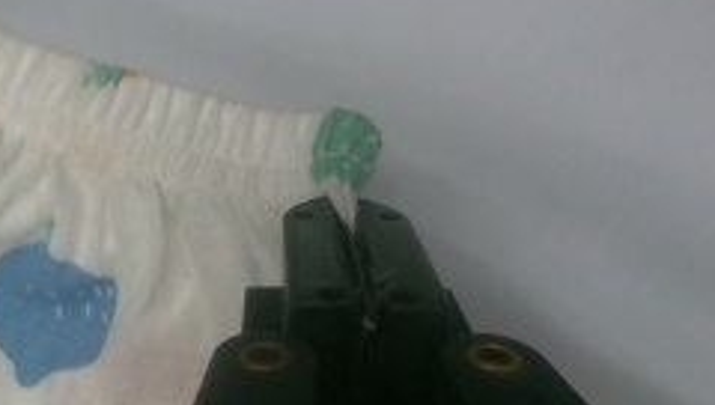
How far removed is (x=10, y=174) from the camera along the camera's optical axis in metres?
0.129

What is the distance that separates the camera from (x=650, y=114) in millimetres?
152

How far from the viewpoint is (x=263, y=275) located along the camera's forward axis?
0.107 m

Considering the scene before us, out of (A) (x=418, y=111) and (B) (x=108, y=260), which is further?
(A) (x=418, y=111)

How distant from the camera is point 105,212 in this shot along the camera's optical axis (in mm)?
118

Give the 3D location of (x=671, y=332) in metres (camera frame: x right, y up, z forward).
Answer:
(0.059, -0.025, 0.130)

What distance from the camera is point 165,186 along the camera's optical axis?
12.0cm

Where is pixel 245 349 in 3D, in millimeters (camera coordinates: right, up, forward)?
(-12, -16, 71)

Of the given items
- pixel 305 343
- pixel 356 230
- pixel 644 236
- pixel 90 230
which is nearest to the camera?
pixel 305 343

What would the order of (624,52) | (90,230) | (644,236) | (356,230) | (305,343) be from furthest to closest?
1. (624,52)
2. (644,236)
3. (90,230)
4. (356,230)
5. (305,343)

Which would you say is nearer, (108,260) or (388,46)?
(108,260)

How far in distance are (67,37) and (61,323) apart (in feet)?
0.272

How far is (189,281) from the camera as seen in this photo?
10.8 cm

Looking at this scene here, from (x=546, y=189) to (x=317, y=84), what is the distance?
0.183 ft

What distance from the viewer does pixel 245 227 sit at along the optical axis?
0.370 ft

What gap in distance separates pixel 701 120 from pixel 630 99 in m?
0.015

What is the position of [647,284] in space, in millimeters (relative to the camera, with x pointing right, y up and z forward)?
(56, -16, 134)

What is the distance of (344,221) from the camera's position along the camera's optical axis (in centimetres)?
9.8

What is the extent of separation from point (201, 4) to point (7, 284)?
0.086 metres

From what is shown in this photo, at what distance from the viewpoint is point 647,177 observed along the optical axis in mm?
145

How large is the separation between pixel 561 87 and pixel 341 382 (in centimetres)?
10.2

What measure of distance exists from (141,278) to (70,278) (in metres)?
0.014

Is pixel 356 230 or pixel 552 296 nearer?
pixel 356 230
